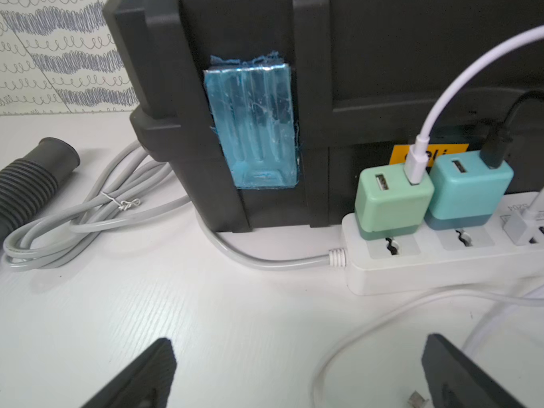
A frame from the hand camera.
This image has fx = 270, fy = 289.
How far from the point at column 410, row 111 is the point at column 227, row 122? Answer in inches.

4.2 inches

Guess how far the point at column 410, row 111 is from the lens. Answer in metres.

0.148 metres

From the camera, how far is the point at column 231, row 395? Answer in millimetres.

169 millimetres

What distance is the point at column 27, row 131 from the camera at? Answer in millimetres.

473 millimetres

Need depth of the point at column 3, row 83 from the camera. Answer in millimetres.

534 millimetres

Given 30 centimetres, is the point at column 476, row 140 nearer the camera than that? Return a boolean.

true

